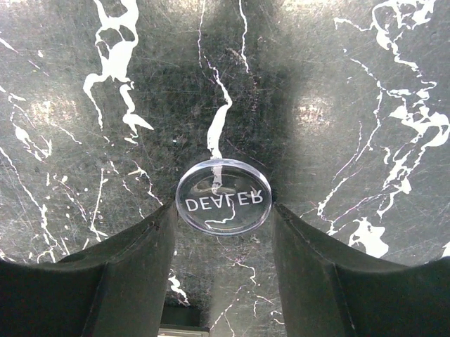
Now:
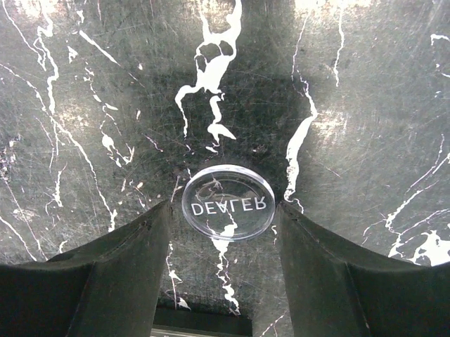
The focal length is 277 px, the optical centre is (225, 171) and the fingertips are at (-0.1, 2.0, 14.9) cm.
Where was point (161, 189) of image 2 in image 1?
[87, 183]
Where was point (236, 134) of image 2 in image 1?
[153, 124]
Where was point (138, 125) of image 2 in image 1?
[51, 116]
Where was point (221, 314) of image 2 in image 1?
[171, 306]
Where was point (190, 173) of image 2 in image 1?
[114, 166]
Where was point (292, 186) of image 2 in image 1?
[218, 178]
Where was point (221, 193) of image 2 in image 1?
[149, 182]
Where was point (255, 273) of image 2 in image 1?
[197, 264]
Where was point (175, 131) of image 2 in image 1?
[90, 122]
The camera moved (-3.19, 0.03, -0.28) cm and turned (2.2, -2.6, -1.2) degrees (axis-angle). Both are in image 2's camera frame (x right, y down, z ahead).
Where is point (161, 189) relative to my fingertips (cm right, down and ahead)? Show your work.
In image 1: (87, 183)
Lens distortion: small
Corrected for the turn = (87, 183) rotated by (-2.2, 2.6, 1.2) degrees = (102, 191)
Shift in x = 102 - 161 = -59 px
Pixels from centre = 102 - 225 = -123 px
Depth = (focal length · move right - pixels from centre · move ahead) / shift = (277 · (-3.19) - (-123) · (-0.28)) / (-59) = (-883.63 - 34.44) / (-59) = -918.07 / (-59) = 15.6 cm
Right of the camera = (x - centre x) · depth / focal length = (161 - 225) · 15.6 / 277 = -3.6 cm
Down from the camera = (y - centre y) · depth / focal length = (189 - 171) · 15.6 / 277 = 1.0 cm
From the fingertips = (right, down, depth) - fingertips = (-3.6, 1.0, 15.6) - (-0.1, 2.0, 14.9) = (-3.5, -1.0, 0.7) cm
If I closed now, would that point be between the fingertips? maybe
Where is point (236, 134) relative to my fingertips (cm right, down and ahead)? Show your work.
In image 1: (153, 124)
Lens distortion: small
Corrected for the turn = (153, 124) rotated by (-2.2, 2.6, 1.2) degrees = (168, 134)
Shift in x = 168 - 236 = -68 px
Pixels from centre = 168 - 225 = -57 px
Depth = (focal length · move right - pixels from centre · move ahead) / shift = (277 · (-3.19) - (-57) · (-0.28)) / (-68) = (-883.63 - 15.96) / (-68) = -899.59 / (-68) = 13.2 cm
Right of the camera = (x - centre x) · depth / focal length = (236 - 225) · 13.2 / 277 = 0.5 cm
Down from the camera = (y - centre y) · depth / focal length = (134 - 171) · 13.2 / 277 = -1.8 cm
From the fingertips = (right, down, depth) - fingertips = (0.5, -1.8, 13.2) - (-0.1, 2.0, 14.9) = (0.6, -3.8, -1.7) cm
If I closed now, would that point be between the fingertips? no
